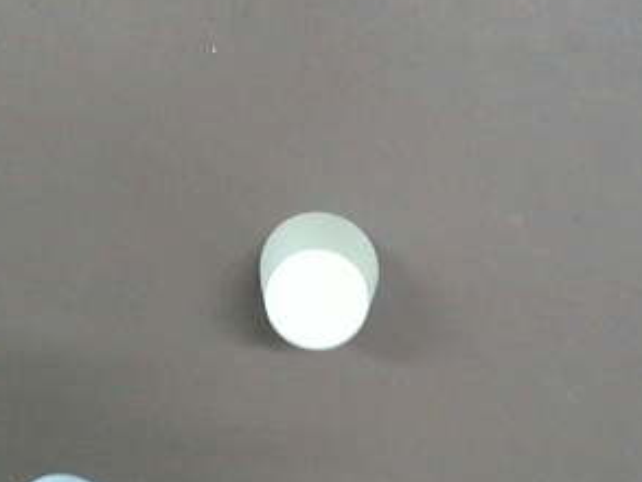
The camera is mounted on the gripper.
In camera coordinates, the surface at x=432, y=310 has a depth of 54.9 centimeters.
The distance separating the surface at x=397, y=445 and the surface at x=432, y=310 is roughly 9.6 centimeters.
The surface at x=200, y=69 lies at roughly 52.3 centimeters from the camera.
The photo places the surface at x=207, y=231 at a depth of 54.0 centimeters.
The surface at x=397, y=445 has a depth from the camera of 56.4 centimeters.
